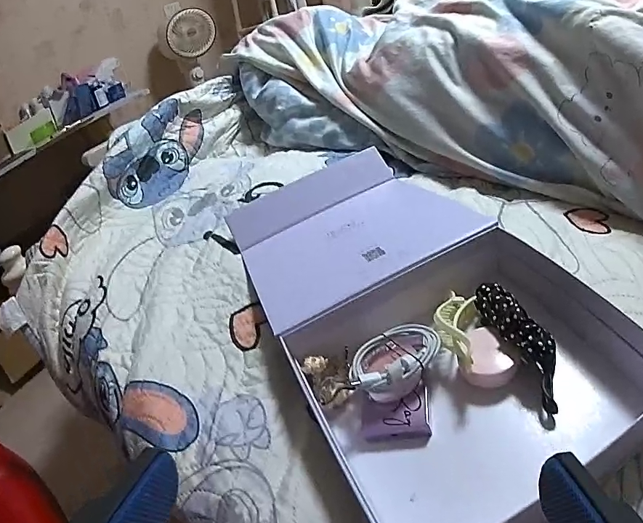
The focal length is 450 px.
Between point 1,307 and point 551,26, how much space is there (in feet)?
2.709

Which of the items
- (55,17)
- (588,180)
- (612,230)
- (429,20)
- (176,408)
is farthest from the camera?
(55,17)

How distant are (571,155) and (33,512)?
92.2 cm

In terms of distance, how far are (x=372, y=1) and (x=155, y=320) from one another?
1.745 metres

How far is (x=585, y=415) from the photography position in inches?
10.39

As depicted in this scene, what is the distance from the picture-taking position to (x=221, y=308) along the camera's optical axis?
47.6 centimetres

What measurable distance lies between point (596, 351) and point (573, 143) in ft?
0.847

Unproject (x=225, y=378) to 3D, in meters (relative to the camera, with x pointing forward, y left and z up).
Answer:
(0.392, 0.089, -0.105)

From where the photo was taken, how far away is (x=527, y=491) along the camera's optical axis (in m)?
0.238

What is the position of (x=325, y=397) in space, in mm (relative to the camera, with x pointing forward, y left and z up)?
(333, -2, -104)

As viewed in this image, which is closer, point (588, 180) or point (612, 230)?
point (612, 230)

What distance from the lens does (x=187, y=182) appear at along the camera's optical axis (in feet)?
2.511

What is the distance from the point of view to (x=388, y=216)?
0.475 m

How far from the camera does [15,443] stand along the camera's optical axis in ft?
3.514

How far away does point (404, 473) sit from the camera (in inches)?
11.02

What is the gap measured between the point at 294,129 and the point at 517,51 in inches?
16.07

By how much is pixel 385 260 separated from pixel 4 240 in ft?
5.294

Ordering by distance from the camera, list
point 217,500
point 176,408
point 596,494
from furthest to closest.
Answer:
point 176,408 → point 217,500 → point 596,494

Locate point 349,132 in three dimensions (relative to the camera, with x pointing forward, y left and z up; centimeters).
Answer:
(71.8, -4.4, 21.5)

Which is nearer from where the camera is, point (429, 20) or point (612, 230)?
point (612, 230)

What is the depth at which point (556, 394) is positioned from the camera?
28.7 centimetres

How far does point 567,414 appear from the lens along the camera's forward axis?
271 millimetres

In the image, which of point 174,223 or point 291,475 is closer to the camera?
point 291,475
